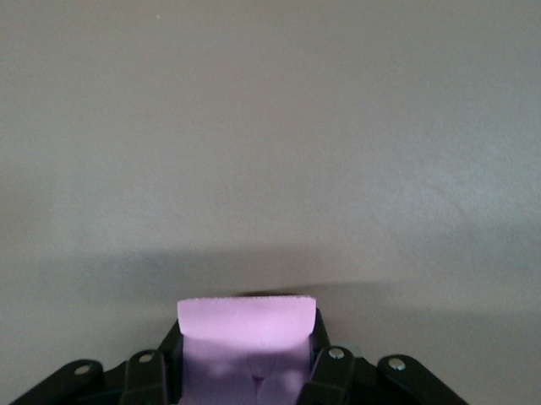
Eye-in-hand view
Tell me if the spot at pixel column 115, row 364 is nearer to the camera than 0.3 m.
yes

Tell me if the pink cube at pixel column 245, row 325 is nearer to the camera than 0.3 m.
yes

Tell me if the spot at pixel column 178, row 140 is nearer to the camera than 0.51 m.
yes

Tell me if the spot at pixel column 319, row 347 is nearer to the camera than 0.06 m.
no

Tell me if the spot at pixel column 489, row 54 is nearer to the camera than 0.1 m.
no

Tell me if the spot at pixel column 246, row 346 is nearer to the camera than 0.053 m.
no

